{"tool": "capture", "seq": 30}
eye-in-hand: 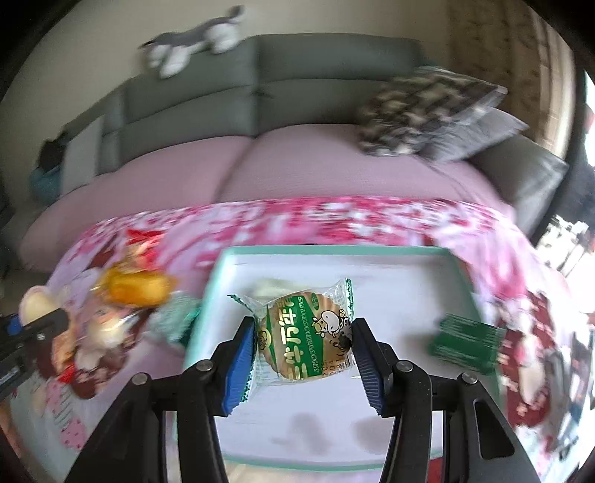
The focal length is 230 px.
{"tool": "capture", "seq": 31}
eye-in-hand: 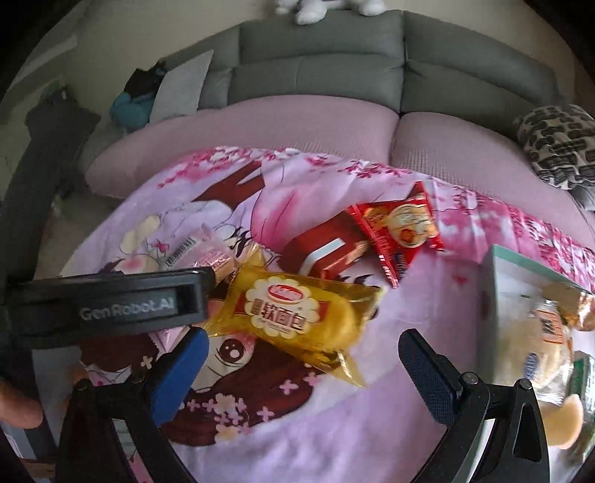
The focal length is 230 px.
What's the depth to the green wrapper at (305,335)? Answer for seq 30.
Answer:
Somewhere near 10.4 cm.
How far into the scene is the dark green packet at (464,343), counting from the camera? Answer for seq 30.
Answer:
Around 16.2 cm.
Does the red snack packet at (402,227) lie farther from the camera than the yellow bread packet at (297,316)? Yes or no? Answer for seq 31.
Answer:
Yes.
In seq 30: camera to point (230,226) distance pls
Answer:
It's roughly 35.4 cm from the lens.
